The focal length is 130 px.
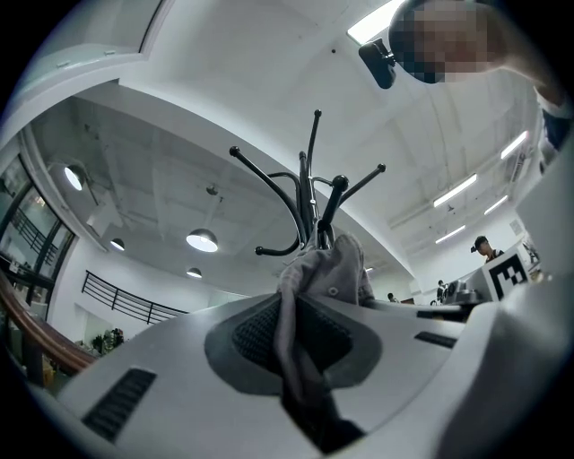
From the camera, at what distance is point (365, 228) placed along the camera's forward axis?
159.7 cm

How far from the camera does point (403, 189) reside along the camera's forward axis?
2603mm

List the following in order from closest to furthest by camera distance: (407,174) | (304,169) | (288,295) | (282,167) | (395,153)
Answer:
(288,295), (304,169), (282,167), (395,153), (407,174)

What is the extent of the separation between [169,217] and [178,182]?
1.33m

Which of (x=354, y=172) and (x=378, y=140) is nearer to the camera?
(x=378, y=140)

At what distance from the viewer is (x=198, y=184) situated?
7.125 feet

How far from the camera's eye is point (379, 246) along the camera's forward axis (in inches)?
75.05

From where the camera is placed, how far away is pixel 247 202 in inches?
101.59

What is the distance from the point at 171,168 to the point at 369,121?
3.47 m

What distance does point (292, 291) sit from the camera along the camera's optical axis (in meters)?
0.10

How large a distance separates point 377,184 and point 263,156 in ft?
8.98

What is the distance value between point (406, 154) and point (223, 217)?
13.479 ft

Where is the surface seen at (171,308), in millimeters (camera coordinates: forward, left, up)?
(3527, 4170, -2885)

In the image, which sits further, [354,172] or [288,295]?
[354,172]

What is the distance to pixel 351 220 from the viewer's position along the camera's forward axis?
4.698ft

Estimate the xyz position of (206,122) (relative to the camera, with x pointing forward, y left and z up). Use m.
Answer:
(0.648, 0.515, 0.673)

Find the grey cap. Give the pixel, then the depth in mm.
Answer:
(329, 269), 116 mm

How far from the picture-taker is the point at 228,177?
6.930ft
